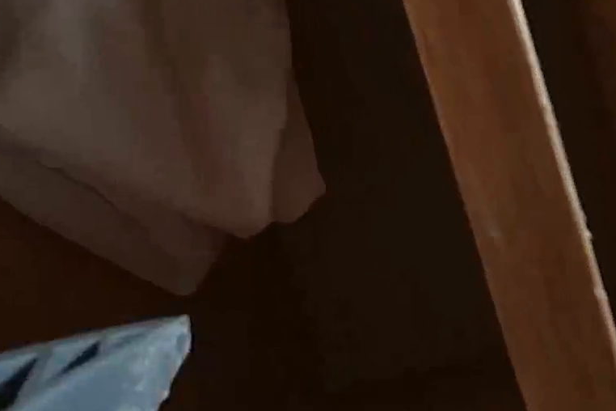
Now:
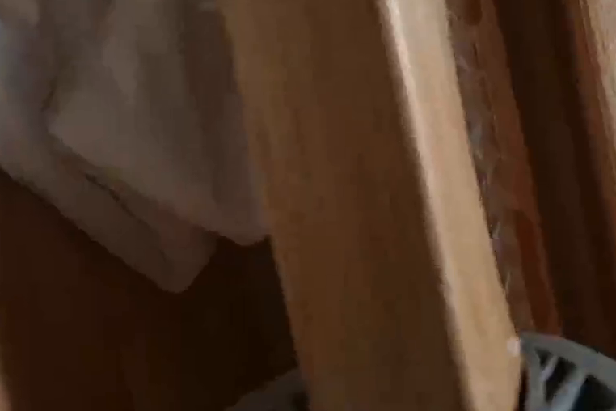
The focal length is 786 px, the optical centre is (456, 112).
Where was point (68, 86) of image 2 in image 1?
[6, 66]
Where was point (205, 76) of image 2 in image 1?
[173, 44]
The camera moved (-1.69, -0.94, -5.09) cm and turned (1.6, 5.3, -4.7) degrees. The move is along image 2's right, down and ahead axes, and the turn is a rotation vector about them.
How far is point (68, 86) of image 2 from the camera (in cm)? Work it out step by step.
In image 1: (6, 66)
Lens distortion: too large to triangulate
Estimated depth ≈ 25.0 cm
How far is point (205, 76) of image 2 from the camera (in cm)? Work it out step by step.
In image 1: (173, 44)
Lens distortion: small
Without the rotation = (173, 44) rotated by (-1.6, -5.3, 4.7) degrees = (95, 37)
Parallax in x = 95 − 205 = -110 px
Pixels from centre = 95 − 456 = -361 px
Depth = (focal length × move right − pixels from centre × move ahead) ÷ parallax = (786 × (-1.69) − (-361) × (-5.09)) ÷ (-110) = (-1328.34 − 1837.49) ÷ (-110) = -3165.83 ÷ (-110) = 28.8 cm
